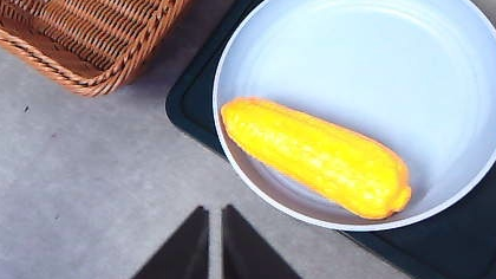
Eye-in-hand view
[request] How wide should I open the fingers to get around the orange-yellow corn?
[reply] A grasp on the orange-yellow corn requires a jaw opening of about 4.3 cm.
[request] Roughly how far is the light-blue plate at pixel column 380, row 37 from the black tray at pixel column 487, row 254 in the actual scene?
[reply] The 3D distance between the light-blue plate and the black tray comes to 16.5 cm.
[request] What's the z-distance of the black tray from the camera?
[reply] The black tray appears at a camera distance of 32.6 cm.
[request] Tell me the actual length of the orange-yellow corn.
[reply] Tip to tip, the orange-yellow corn measures about 13.6 cm.
